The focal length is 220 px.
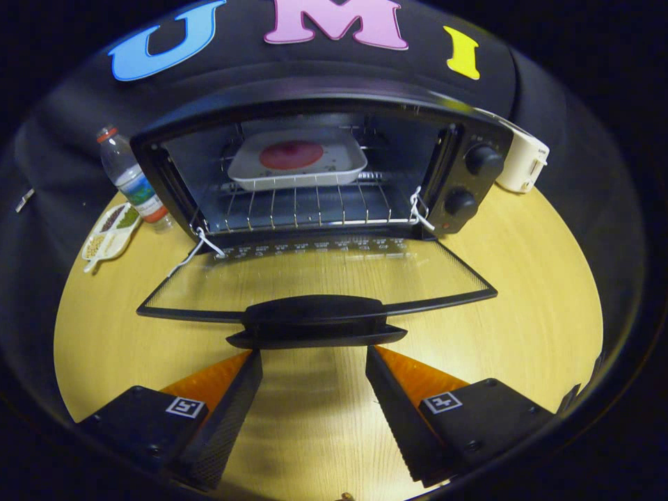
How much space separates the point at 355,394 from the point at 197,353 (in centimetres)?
16.0

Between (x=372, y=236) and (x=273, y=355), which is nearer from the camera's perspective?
(x=273, y=355)

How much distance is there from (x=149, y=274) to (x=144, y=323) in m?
0.082

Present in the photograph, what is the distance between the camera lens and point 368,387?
6.48 inches

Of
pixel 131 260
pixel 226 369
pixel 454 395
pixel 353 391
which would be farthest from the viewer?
pixel 131 260

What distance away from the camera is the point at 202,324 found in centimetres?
19.2

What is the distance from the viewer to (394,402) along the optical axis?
3.17 inches

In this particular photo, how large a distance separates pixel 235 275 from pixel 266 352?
103 millimetres

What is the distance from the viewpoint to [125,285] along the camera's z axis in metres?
0.209

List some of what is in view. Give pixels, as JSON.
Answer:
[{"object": "door handle", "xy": [316, 322]}, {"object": "desk", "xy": [530, 307]}, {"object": "food tray", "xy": [297, 158]}]

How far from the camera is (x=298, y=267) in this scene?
9.59 inches

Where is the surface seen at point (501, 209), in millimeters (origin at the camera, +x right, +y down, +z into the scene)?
(341, -96, 349)

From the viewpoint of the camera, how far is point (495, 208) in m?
0.347

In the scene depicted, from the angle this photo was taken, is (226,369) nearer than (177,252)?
Yes

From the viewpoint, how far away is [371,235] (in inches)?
10.61

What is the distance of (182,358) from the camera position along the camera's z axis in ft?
0.539

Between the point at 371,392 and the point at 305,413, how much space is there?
64 mm

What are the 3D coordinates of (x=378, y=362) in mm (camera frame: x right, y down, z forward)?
(29, 77, 117)
